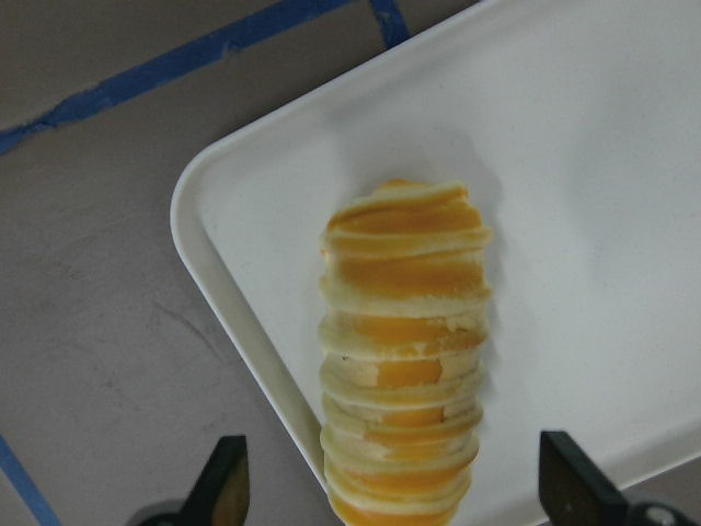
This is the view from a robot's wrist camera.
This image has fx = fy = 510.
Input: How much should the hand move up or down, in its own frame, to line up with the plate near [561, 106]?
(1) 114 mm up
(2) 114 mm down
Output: 1
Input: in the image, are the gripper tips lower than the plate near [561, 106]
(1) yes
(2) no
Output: 1
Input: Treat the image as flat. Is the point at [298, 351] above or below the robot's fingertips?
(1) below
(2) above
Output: 2
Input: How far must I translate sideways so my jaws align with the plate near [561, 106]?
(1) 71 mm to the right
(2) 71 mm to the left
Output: 1
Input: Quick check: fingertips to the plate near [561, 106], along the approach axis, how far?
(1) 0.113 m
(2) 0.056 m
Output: 2
